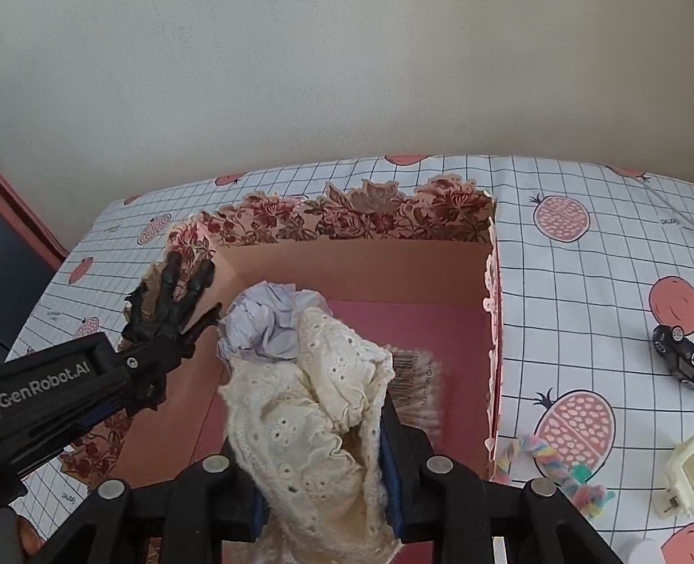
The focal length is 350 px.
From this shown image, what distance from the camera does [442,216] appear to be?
210 millimetres

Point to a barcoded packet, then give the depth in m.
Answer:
(415, 388), 0.208 m

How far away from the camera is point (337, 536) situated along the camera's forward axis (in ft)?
0.229

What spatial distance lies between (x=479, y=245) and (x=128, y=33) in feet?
2.067

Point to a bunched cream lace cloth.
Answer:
(314, 416)

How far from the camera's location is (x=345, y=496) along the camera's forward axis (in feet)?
0.254

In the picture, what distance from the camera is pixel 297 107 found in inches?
18.92

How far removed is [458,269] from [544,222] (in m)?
0.144

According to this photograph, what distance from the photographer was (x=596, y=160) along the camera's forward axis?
1.261ft

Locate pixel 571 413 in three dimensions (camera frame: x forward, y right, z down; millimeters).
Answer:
(195, 158, 87)

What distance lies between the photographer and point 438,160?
40.5 centimetres

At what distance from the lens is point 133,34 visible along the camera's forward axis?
0.399 meters

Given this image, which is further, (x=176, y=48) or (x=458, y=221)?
(x=176, y=48)

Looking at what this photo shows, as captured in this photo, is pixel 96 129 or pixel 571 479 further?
pixel 96 129

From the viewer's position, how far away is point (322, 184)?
0.440m

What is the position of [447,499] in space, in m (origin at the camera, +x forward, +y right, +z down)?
(0.063, 0.023, 0.046)

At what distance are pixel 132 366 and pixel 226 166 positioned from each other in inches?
22.02

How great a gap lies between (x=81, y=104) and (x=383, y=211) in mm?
772

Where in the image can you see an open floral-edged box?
(483,269)

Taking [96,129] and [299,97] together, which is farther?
[96,129]
